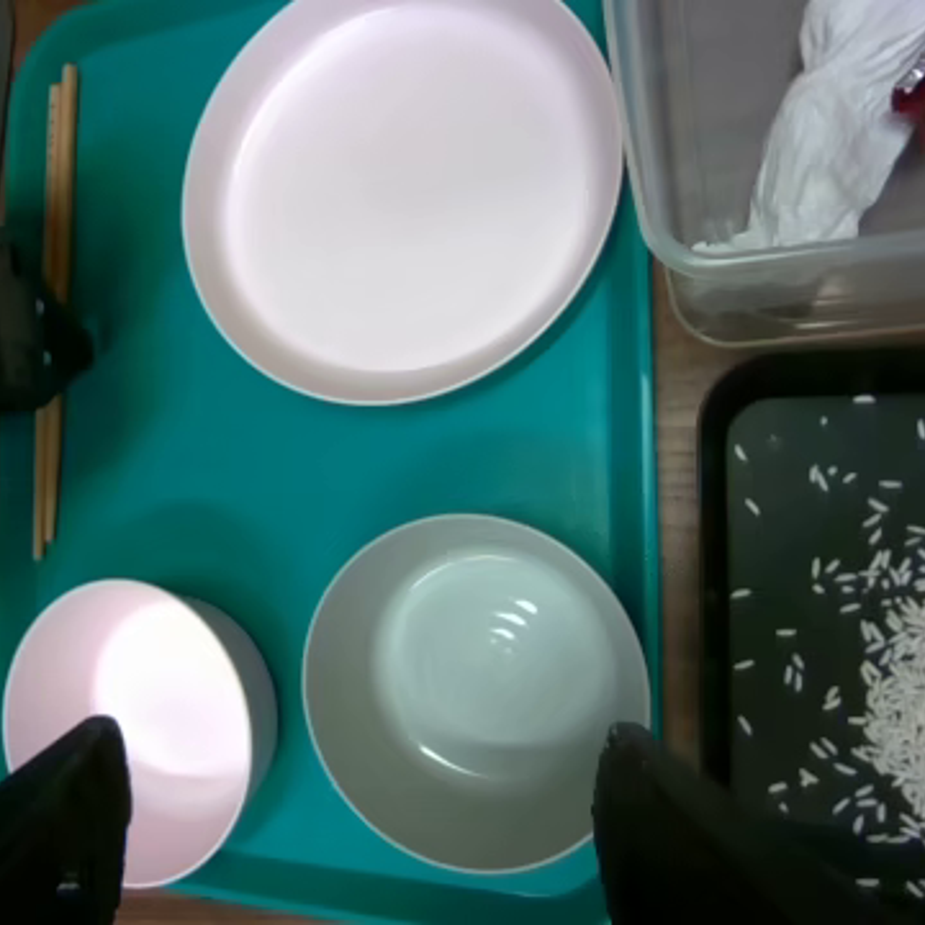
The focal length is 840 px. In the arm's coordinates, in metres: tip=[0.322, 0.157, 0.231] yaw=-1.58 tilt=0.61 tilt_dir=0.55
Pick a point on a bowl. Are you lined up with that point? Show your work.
Bowl: pixel (476, 677)
Going straight down, the gripper lands at: (572, 598)
Gap right in the picture ≈ -0.037 m
Gap up in the picture ≈ -0.031 m
Picture right, in the arm's axes = (cos(yaw), sin(yaw)) = (cos(-1.58), sin(-1.58)) = (-0.009, -1.000)
Picture up, in the arm's axes = (-sin(yaw), cos(yaw)) = (1.000, -0.009)
Move = gap right × picture right + gap up × picture up = -0.037 × (-0.009, -1.000) + (-0.031) × (1.000, -0.009) = (-0.031, 0.037) m
New position = tip + move = (0.322, 0.157) + (-0.031, 0.037) = (0.291, 0.194) m
Distance to move = √((-0.031)² + 0.037²) = 0.048 m
Lined up (within 0.02 m)? 0.048 ≥ 0.02, so no
